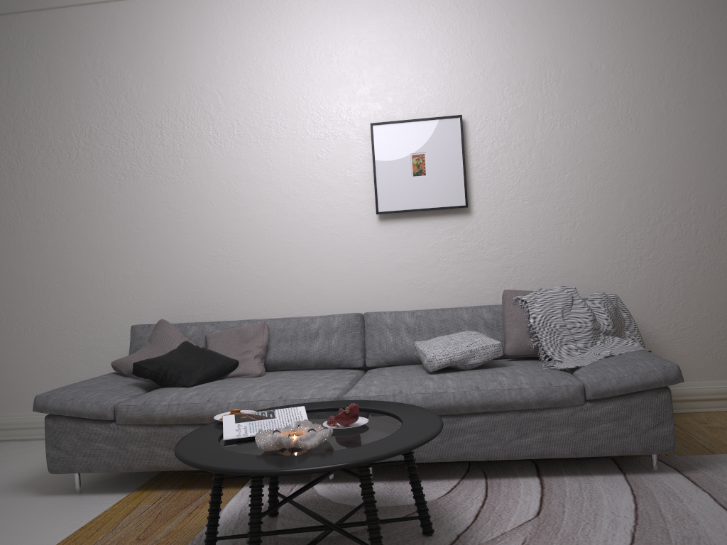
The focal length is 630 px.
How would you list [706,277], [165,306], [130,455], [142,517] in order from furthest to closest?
[165,306] → [706,277] → [130,455] → [142,517]

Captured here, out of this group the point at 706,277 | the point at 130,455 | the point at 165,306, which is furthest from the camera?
the point at 165,306

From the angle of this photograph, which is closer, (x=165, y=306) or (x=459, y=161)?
(x=459, y=161)

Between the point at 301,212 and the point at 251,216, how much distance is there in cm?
33

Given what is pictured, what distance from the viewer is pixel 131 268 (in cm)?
422

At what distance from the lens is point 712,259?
3.81m

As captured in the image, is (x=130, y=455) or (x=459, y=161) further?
(x=459, y=161)

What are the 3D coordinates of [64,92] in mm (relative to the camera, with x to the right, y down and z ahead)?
(-2191, -1223, 4256)

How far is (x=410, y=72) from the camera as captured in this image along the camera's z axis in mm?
3993

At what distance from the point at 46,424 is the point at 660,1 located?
13.6ft

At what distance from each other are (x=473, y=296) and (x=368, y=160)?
110 centimetres

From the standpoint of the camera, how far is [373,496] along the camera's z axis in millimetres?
1978

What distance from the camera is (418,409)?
2.45 metres

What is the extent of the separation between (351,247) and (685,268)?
2059 mm

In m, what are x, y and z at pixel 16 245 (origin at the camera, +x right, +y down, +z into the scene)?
(-2.55, -0.19, 4.31)

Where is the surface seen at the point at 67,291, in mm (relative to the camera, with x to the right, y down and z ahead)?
(-2179, 123, 4272)

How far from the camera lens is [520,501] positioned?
257 cm

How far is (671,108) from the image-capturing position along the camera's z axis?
12.5 ft

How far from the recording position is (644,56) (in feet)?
12.6

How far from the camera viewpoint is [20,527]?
107 inches

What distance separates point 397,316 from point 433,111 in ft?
4.34

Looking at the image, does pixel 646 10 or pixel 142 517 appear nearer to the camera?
pixel 142 517

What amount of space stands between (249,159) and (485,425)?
2350 millimetres
